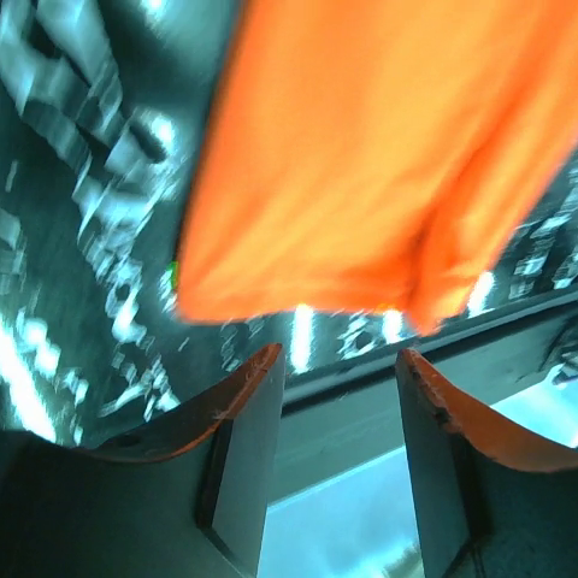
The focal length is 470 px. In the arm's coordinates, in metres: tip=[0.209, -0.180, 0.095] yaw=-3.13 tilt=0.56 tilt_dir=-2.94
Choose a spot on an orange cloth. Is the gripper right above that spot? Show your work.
Orange cloth: at (385, 139)
Where the gripper would land: (246, 230)
Gap right in the picture ≈ 0.068 m
Gap up in the picture ≈ 0.024 m
Picture right, in the arm's axes = (cos(yaw), sin(yaw)) = (cos(-3.13), sin(-3.13)) = (-1.000, -0.012)
Picture up, in the arm's axes = (-sin(yaw), cos(yaw)) = (0.012, -1.000)
Move = gap right × picture right + gap up × picture up = 0.068 × (-1.000, -0.012) + 0.024 × (0.012, -1.000) = (-0.068, -0.025) m
Goal = tip + move = (0.209, -0.180) + (-0.068, -0.025) = (0.141, -0.205) m
Length of the move = √((-0.068)² + (-0.025)²) = 0.072 m
Lined up (within 0.02 m)? 0.072 ≥ 0.02, so no
